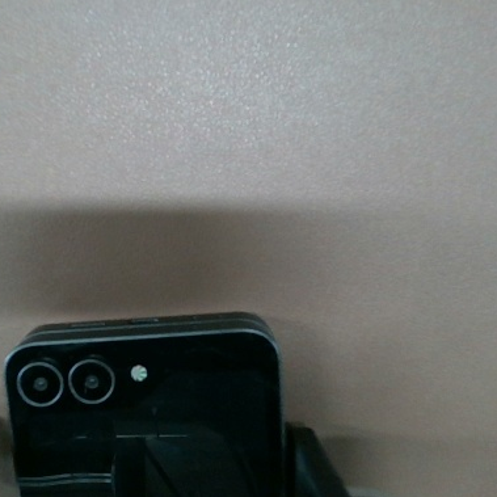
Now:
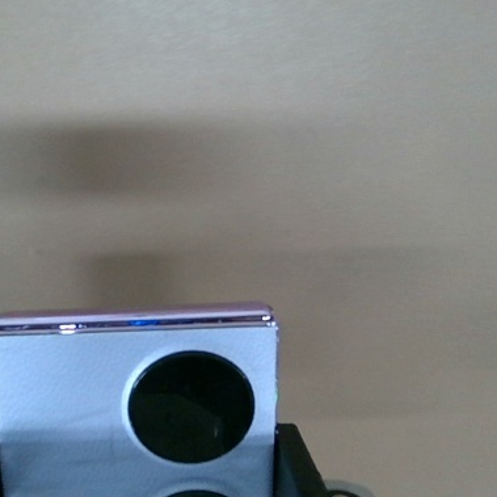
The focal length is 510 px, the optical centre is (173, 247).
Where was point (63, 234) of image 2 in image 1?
out of view
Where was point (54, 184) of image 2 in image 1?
out of view
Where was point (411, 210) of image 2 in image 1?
[229, 200]
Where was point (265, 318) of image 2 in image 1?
moved
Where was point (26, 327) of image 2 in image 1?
moved
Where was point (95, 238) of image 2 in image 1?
out of view
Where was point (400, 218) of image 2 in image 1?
[213, 213]
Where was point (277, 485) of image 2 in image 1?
on the gripper
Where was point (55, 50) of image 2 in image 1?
out of view
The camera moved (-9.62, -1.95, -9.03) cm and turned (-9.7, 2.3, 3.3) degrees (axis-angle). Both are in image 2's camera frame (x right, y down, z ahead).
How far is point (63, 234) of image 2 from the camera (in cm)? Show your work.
Match in image 1: out of view, so can't triangulate
Depth: about 22.0 cm
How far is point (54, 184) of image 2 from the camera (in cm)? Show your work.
Match in image 1: out of view, so can't triangulate
Depth: about 21.3 cm
